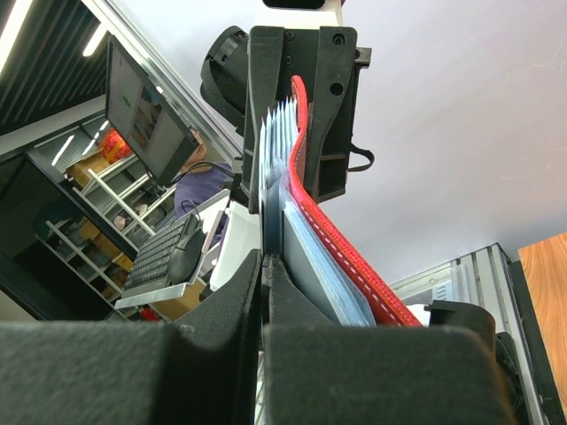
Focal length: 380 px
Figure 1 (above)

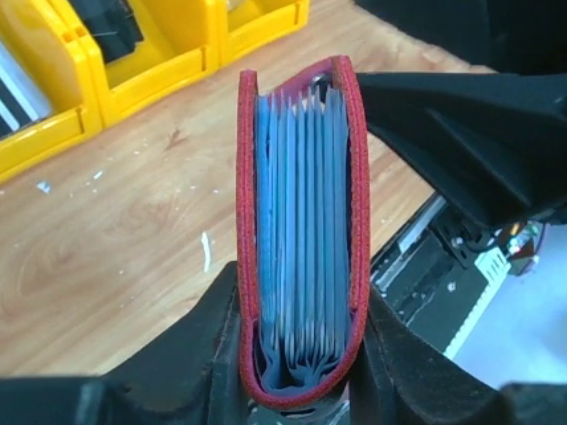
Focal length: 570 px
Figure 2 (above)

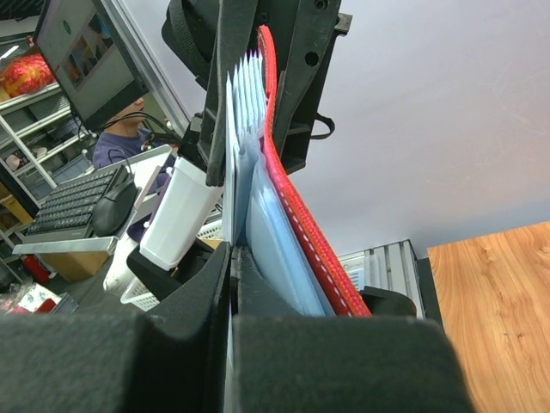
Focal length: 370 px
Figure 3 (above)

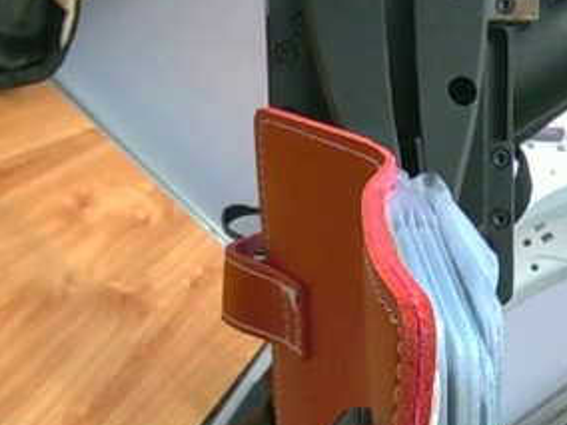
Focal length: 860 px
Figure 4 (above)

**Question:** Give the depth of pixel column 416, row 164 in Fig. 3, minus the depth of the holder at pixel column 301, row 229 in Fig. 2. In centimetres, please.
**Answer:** 55 cm

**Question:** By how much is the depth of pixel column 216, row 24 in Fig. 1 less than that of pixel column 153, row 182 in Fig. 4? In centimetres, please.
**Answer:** 29 cm

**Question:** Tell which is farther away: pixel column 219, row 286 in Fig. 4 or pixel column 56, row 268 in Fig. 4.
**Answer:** Pixel column 219, row 286 in Fig. 4

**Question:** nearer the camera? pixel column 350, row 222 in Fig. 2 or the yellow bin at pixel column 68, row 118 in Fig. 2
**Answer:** Pixel column 350, row 222 in Fig. 2

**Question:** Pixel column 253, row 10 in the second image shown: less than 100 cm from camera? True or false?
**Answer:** True

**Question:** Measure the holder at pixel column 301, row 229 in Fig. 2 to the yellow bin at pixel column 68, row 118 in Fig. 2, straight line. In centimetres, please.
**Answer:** Approx. 34 cm

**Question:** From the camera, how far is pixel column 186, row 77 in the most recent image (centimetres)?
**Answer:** Approx. 93 cm

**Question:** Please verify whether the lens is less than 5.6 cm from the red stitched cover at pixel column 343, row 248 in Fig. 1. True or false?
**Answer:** False

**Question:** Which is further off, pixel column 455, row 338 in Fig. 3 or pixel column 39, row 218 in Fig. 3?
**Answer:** Pixel column 39, row 218 in Fig. 3

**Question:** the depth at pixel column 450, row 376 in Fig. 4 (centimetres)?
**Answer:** Approx. 10 cm

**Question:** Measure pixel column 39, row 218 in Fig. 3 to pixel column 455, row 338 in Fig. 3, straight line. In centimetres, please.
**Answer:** Approx. 79 cm

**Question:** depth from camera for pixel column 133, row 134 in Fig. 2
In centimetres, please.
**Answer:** Approx. 48 cm

